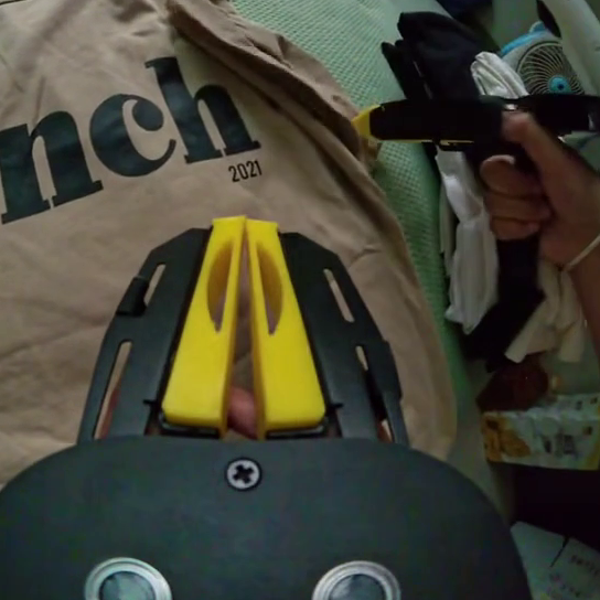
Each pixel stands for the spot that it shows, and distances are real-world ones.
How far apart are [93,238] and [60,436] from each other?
0.136 m

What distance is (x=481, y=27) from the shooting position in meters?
0.766

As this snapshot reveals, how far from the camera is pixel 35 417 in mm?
147

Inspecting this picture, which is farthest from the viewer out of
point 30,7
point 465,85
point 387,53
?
point 387,53

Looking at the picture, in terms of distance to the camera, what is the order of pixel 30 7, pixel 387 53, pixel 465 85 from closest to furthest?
pixel 30 7, pixel 465 85, pixel 387 53

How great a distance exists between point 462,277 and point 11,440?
41.0 cm

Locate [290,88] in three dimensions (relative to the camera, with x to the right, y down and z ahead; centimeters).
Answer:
(-0.3, -19.6, 24.6)

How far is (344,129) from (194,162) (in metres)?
0.153

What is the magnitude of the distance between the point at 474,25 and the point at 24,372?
1.499 m

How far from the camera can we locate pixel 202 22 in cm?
19.6

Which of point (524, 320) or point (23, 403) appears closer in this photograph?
point (23, 403)

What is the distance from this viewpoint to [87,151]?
6.57 inches

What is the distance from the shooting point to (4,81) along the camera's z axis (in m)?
0.124

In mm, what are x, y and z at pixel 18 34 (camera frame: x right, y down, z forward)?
(-236, -216, 121)

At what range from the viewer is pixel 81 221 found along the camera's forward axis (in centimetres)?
16.7

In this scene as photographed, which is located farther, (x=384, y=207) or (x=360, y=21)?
(x=360, y=21)

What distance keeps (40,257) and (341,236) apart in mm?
237

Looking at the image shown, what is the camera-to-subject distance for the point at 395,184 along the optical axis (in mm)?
319

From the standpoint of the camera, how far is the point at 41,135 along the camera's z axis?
14.7 centimetres

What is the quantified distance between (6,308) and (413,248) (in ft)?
1.194

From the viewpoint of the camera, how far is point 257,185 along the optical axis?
0.236 metres

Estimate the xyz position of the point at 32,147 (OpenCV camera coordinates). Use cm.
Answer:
(-18.7, -10.0, 14.4)

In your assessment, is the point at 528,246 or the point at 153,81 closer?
the point at 153,81
